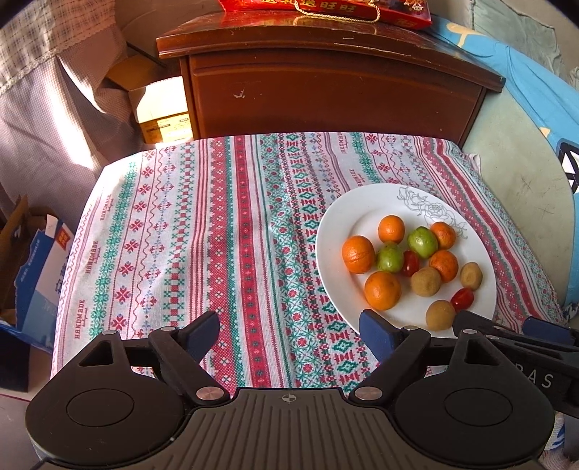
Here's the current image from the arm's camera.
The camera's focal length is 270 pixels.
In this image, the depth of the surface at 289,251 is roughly 10.1 in.
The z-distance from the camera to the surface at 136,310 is 8.4 in.
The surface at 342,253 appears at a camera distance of 9.3 in.
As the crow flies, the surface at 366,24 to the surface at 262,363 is 18.6 in.
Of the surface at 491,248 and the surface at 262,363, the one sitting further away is the surface at 491,248.
